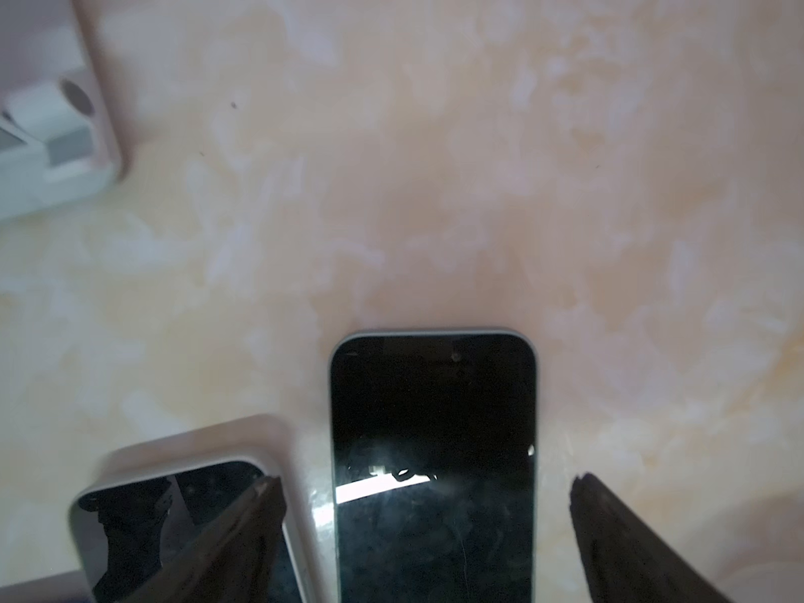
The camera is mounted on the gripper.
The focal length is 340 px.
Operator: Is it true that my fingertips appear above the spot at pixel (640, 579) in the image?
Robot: yes
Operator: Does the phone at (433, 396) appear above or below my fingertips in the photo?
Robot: above
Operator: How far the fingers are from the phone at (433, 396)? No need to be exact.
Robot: 3 cm
